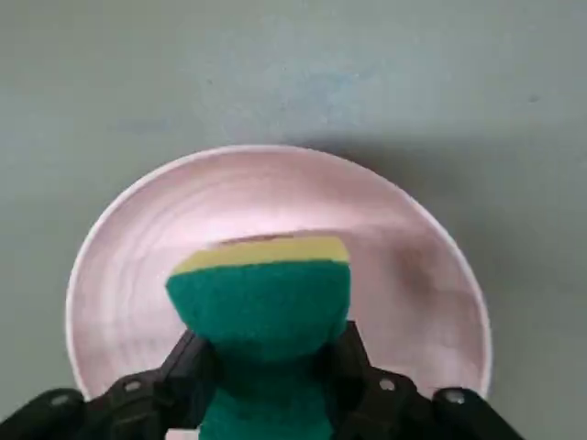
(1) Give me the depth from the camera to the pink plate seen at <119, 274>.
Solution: ~7.2 inches.
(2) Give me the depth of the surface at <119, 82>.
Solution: ~6.6 inches.
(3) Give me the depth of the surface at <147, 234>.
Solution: ~7.0 inches.
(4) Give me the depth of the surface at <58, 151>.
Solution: ~7.1 inches.
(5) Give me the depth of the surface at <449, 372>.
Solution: ~6.5 inches.
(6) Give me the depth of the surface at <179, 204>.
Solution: ~6.8 inches.
